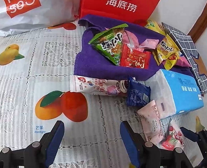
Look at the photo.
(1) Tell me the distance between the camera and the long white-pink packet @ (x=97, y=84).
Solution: I'd estimate 0.170 m.
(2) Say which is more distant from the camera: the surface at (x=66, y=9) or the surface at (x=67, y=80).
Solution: The surface at (x=66, y=9), by depth.
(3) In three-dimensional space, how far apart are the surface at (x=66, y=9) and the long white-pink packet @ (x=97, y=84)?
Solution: I'd say 0.241 m.
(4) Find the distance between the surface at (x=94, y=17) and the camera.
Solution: About 0.277 m.
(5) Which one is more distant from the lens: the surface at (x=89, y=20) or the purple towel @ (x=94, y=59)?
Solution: The surface at (x=89, y=20) is farther.
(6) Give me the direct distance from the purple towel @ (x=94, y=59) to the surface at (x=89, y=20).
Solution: That's roughly 0.154 m.
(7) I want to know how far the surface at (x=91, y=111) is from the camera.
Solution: The surface at (x=91, y=111) sits about 0.165 m away.
